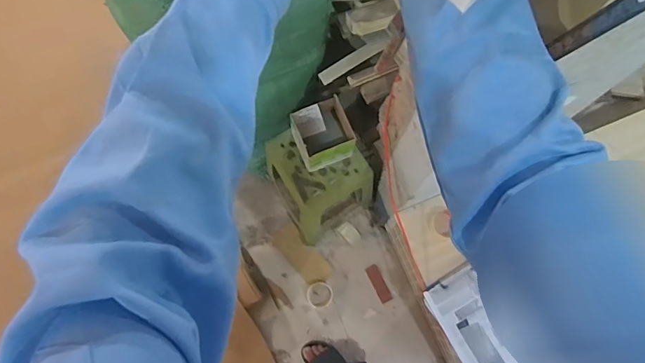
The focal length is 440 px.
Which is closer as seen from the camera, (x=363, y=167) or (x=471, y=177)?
(x=471, y=177)

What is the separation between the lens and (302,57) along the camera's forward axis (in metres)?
1.278

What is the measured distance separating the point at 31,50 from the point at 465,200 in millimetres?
1702

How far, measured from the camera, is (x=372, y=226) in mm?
1544

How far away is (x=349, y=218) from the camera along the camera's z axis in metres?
1.562

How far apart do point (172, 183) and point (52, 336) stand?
0.351 feet

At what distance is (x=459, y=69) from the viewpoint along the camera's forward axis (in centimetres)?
37.5

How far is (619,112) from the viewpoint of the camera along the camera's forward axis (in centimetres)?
169.8

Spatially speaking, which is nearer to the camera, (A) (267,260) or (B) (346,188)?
(B) (346,188)

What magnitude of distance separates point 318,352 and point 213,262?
1255 millimetres

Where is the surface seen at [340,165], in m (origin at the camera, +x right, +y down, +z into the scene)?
(0.051, -0.048, 1.293)

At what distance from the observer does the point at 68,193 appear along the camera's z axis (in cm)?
26.3

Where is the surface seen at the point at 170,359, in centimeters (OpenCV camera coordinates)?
(-8.2, 9.6, 23.7)

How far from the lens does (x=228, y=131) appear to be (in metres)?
0.309

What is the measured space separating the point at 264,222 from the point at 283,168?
1.073 feet

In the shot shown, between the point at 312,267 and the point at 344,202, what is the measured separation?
0.259m

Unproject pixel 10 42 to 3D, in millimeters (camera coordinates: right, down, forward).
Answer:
(-1079, -480, 1512)

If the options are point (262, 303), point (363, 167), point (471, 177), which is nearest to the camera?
point (471, 177)

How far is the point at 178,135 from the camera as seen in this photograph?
28.5 cm

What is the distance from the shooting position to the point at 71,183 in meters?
0.265

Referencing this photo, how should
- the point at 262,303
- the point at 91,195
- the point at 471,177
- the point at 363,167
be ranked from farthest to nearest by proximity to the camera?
1. the point at 262,303
2. the point at 363,167
3. the point at 471,177
4. the point at 91,195

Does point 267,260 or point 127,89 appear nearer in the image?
point 127,89

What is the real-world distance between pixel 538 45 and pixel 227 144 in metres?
0.292
